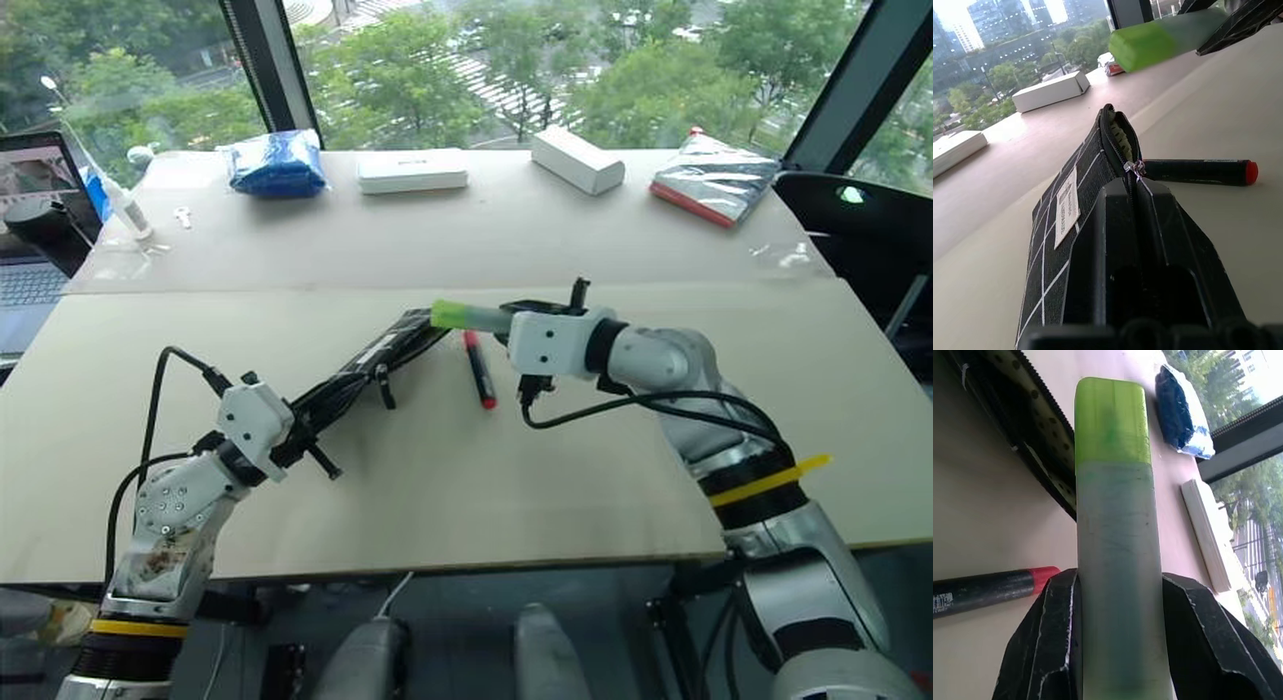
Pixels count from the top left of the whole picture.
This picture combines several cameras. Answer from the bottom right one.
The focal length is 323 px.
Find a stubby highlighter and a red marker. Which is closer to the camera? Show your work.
Stubby highlighter: pixel (1117, 547), depth ≈ 8.8 cm
Red marker: pixel (947, 595), depth ≈ 13.7 cm
Compare the depths: 8.8 < 13.7
Answer: stubby highlighter
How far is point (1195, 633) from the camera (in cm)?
6.7
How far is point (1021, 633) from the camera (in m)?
0.065
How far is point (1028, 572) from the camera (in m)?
0.181
